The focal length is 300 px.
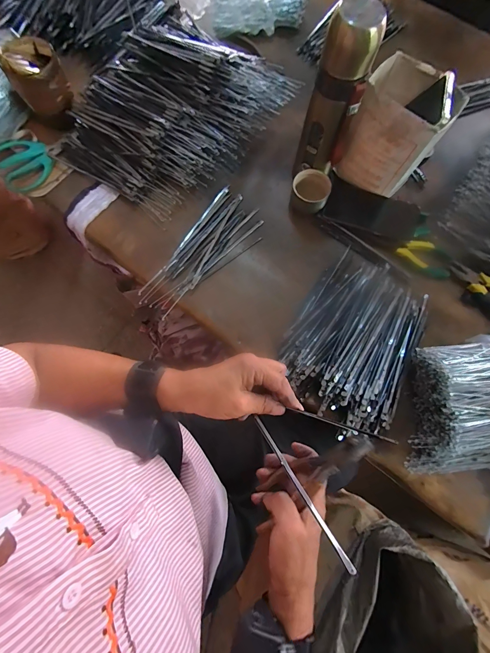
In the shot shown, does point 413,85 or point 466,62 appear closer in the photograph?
point 413,85

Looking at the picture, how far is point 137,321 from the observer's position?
1126 millimetres

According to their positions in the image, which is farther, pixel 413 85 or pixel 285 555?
pixel 413 85

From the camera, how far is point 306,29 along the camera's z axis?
629 millimetres

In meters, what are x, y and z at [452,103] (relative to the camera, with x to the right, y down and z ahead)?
(0.277, -0.299, 0.396)

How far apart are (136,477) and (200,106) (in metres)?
0.563

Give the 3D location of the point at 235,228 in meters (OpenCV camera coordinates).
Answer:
(-0.016, -0.173, 0.519)

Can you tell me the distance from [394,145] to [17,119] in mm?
656

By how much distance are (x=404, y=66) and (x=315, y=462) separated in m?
0.554

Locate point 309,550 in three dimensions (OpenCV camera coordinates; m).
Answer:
(0.061, 0.214, 0.283)

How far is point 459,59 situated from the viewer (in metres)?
0.604

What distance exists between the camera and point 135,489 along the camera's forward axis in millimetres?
258

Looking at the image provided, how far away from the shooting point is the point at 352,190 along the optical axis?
1.804 feet

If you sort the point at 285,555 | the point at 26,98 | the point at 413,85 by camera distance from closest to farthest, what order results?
the point at 285,555 < the point at 413,85 < the point at 26,98

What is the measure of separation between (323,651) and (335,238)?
0.633 m

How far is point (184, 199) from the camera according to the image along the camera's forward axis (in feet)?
1.730

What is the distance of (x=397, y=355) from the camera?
1.406ft

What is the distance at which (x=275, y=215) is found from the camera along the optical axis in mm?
528

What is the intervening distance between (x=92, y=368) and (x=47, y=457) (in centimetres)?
11.7

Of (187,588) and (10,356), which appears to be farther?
(10,356)

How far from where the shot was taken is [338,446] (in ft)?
1.039

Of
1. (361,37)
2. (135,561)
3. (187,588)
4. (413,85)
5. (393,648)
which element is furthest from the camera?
(393,648)

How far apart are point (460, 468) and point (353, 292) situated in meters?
0.283
